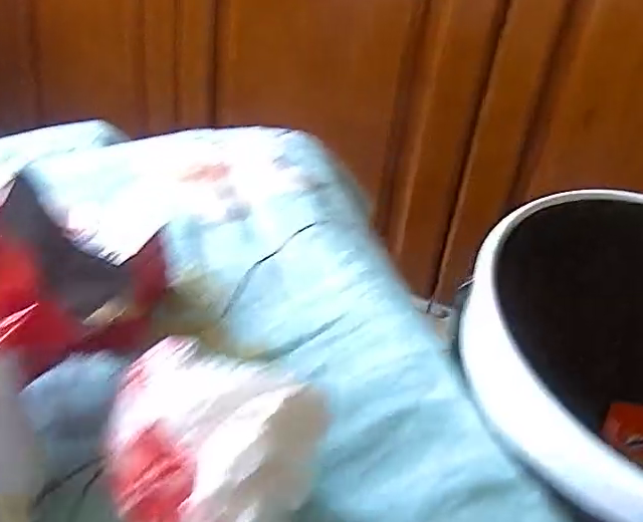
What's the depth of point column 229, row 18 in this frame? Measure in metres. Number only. 0.757
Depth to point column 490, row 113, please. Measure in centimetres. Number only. 64.1
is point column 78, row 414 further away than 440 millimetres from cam No.
